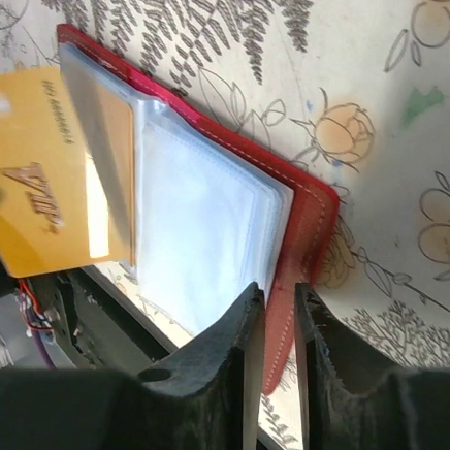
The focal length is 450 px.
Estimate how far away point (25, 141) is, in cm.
17.8
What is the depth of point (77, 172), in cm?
18.9
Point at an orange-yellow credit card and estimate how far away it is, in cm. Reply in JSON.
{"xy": [2, 117], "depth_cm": 17.2}
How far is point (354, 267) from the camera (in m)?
0.136
